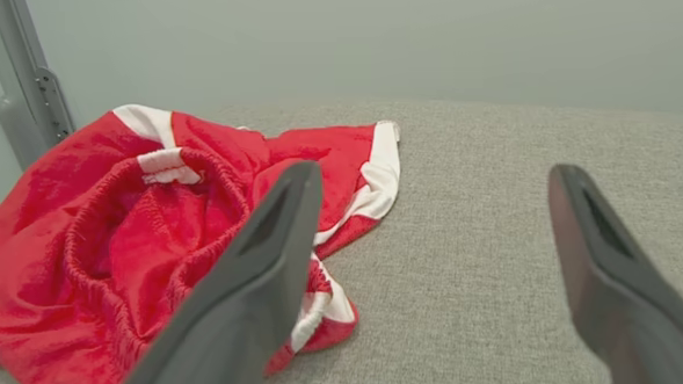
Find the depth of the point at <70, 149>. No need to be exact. Approx. 13 in.
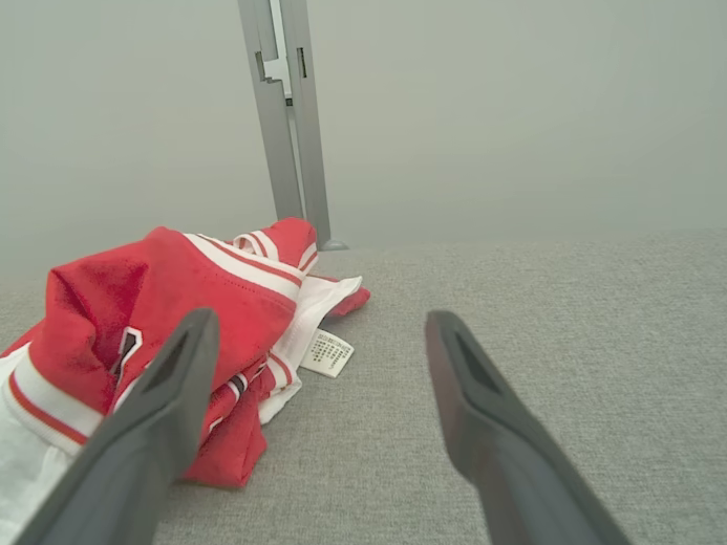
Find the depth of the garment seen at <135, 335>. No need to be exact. Approx. 8 in.
